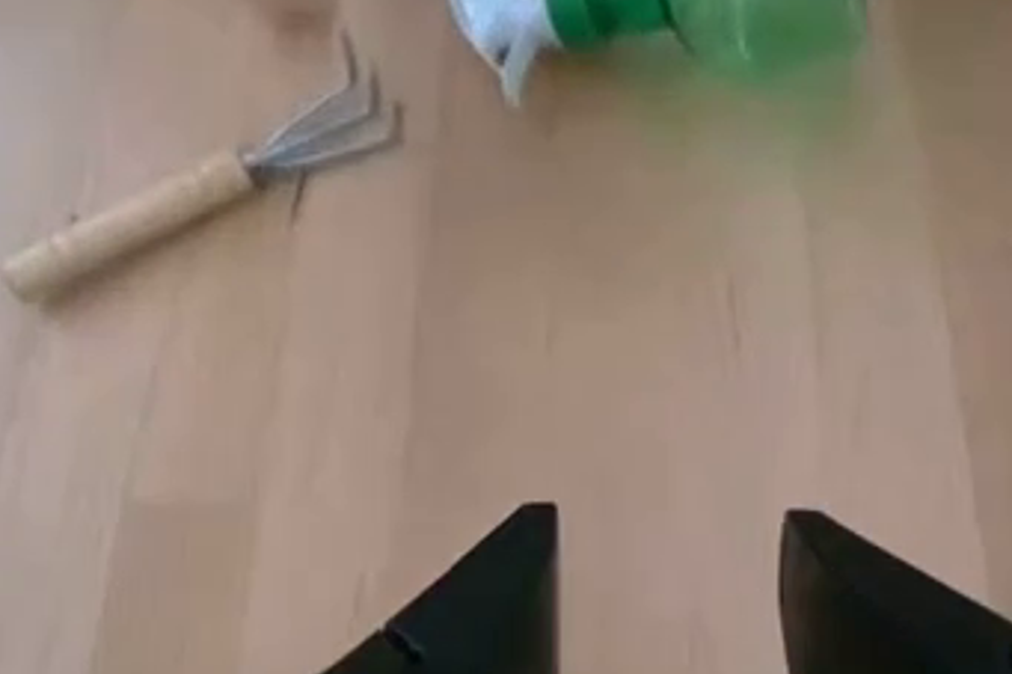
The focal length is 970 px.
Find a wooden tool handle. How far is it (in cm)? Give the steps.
Pixel: (102, 239)
Edge pixels: (8, 286), (241, 167)
Span in the image = √((241 - 8)² + (286 - 167)²) = 262 px
Physical span ≈ 9.2 cm
Depth = focal length × physical span / span in the image = 970 × 9.2 / 262 = 34.1 cm
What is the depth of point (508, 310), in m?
0.34
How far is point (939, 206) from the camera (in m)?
0.35
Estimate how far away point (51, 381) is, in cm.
34.1
